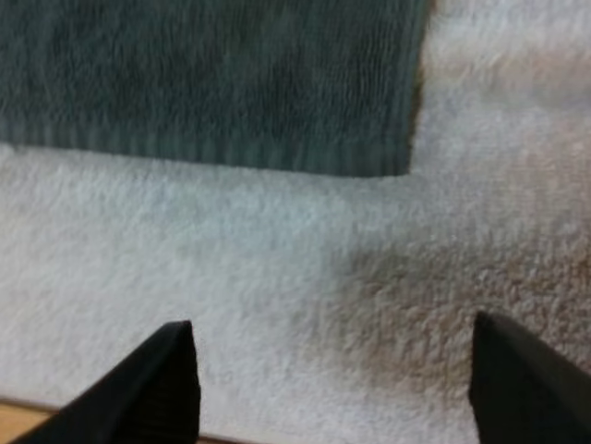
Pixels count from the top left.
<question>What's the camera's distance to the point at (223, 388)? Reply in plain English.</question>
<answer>Around 247 mm.</answer>
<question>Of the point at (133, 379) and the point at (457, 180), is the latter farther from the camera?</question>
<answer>yes</answer>
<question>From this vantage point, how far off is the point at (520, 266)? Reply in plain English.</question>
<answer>It's 200 mm away.</answer>
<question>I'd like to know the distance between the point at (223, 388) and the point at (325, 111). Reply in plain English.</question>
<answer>About 126 mm apart.</answer>
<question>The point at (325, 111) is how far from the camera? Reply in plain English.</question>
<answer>The camera is 222 mm from the point at (325, 111).</answer>
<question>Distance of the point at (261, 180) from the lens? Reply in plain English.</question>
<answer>Roughly 233 mm.</answer>
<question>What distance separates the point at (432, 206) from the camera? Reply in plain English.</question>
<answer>Roughly 209 mm from the viewpoint.</answer>
